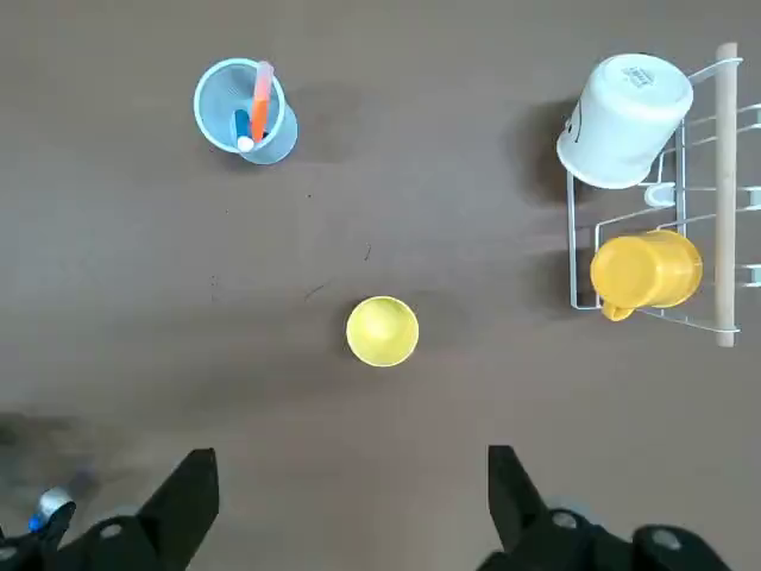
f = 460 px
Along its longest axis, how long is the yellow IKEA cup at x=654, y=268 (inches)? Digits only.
3.9
